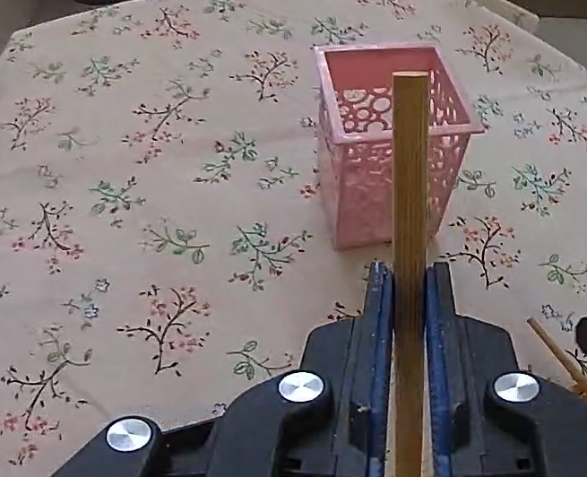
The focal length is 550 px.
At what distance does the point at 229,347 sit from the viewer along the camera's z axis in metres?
0.31

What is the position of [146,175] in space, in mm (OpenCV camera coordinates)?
(-103, -40, 373)

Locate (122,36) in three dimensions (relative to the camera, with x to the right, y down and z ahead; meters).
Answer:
(-0.157, -0.168, 0.449)

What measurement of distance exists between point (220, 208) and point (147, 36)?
0.633ft

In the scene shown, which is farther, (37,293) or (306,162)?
(306,162)

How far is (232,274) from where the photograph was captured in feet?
1.09

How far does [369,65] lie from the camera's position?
0.997 ft

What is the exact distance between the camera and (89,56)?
0.44m

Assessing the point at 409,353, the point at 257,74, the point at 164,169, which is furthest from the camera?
the point at 257,74

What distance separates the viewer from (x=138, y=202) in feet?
1.19

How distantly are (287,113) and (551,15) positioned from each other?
82.0 cm

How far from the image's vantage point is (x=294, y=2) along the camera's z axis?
46.6cm

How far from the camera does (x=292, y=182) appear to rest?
37.2cm

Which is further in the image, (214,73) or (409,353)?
(214,73)

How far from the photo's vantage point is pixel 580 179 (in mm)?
373

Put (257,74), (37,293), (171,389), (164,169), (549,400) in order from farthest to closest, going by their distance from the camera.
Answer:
1. (257,74)
2. (164,169)
3. (37,293)
4. (171,389)
5. (549,400)

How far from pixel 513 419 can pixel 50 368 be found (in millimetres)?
287

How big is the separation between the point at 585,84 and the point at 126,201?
400mm

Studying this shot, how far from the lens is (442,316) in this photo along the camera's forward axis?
9.9 cm

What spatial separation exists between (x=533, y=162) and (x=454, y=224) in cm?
9.2

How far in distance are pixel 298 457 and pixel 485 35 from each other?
47.5 cm

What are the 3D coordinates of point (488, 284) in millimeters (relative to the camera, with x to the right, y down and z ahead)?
(120, 31, 328)

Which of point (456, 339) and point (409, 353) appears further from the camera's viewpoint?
point (409, 353)
